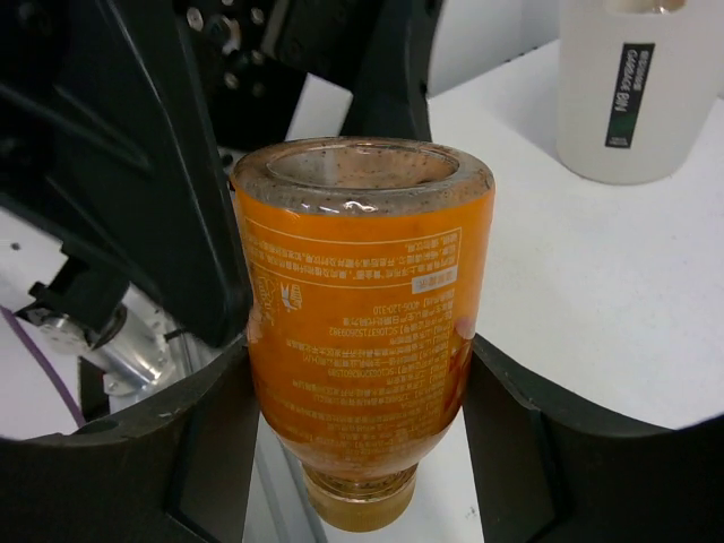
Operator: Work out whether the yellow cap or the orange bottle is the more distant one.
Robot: The yellow cap
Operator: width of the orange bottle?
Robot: 6.0 centimetres
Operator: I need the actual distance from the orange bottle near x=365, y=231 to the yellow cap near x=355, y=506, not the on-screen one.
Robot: 10.4 centimetres
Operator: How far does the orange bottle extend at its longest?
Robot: 13.0 centimetres
